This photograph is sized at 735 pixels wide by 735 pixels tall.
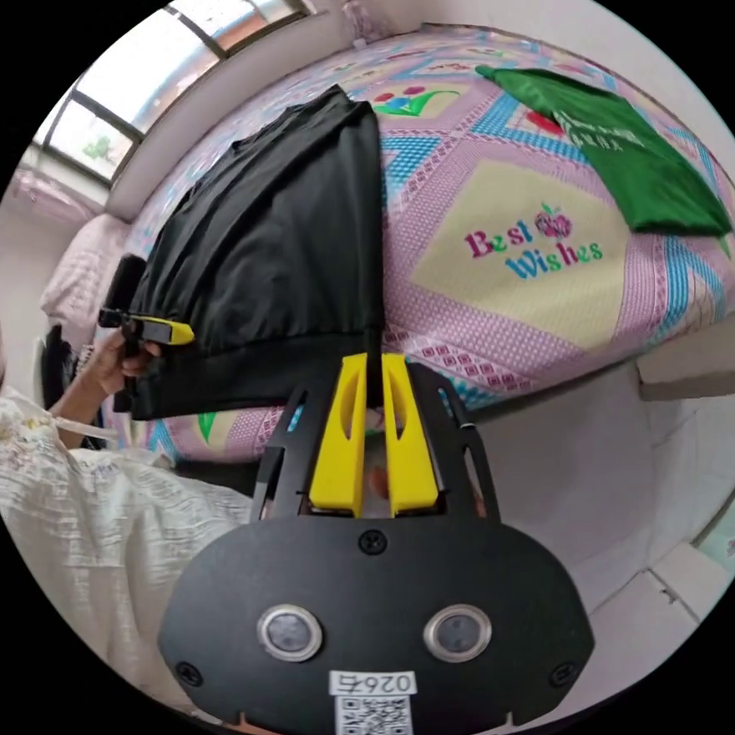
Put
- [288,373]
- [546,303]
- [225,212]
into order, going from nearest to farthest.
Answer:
1. [546,303]
2. [288,373]
3. [225,212]

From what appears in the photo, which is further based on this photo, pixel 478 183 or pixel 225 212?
pixel 225 212

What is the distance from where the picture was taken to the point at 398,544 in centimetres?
4.6

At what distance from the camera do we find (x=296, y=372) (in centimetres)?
30.6

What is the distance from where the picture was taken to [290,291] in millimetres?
313

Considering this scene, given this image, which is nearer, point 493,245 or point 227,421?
point 493,245

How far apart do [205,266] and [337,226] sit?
0.342 m

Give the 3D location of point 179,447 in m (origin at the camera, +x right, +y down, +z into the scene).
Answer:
(-0.427, 0.180, 0.418)

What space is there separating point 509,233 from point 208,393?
0.537m

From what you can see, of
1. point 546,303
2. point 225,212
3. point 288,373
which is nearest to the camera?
point 546,303

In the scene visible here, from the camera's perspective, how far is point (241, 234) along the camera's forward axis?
0.404 m

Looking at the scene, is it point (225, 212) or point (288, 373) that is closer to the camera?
point (288, 373)

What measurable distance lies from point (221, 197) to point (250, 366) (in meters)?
0.571

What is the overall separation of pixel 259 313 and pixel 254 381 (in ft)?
0.335

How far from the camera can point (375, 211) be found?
28.3cm

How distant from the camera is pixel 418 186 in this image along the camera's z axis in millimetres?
277

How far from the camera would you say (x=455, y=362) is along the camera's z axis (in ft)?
0.778

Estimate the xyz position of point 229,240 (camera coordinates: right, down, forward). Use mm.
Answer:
(-301, -268, 413)

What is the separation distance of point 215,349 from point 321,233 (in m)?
0.267

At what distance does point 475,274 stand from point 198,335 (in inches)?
18.98

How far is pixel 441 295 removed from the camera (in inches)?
10.00

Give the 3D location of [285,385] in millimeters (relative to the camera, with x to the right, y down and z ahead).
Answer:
(-113, 25, 312)

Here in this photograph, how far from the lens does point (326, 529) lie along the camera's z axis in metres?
0.049
